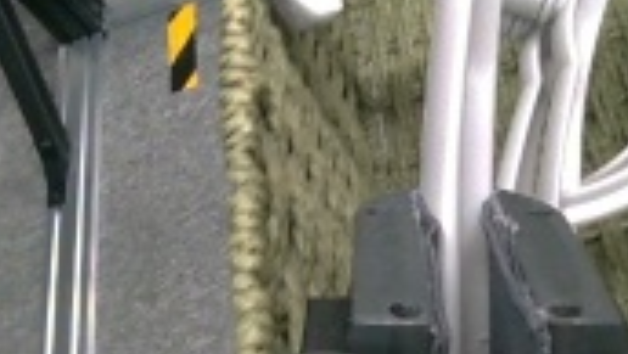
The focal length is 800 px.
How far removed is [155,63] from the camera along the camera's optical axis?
4.332 ft

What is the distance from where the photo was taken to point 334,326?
87 millimetres

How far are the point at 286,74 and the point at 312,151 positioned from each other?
0.066 feet

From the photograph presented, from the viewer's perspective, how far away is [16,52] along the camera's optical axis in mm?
1223

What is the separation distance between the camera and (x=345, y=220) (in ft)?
0.680

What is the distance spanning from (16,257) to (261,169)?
115.1 centimetres

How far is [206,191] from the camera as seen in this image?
1.146 metres

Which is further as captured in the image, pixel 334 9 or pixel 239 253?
pixel 334 9

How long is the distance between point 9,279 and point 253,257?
115.4 centimetres

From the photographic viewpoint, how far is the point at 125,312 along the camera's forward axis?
109.3 centimetres

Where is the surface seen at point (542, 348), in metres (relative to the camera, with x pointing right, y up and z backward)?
(0.023, -0.017, -0.077)

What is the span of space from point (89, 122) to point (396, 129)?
1093mm

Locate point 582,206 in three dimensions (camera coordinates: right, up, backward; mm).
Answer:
(67, -7, -192)

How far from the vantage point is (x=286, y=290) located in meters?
0.152

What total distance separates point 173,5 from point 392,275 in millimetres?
1348

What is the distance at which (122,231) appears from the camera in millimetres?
1166

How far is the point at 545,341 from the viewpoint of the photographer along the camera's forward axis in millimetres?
76

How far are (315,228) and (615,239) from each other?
0.361ft

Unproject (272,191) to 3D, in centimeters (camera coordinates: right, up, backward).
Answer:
(-0.8, -0.3, -16.0)
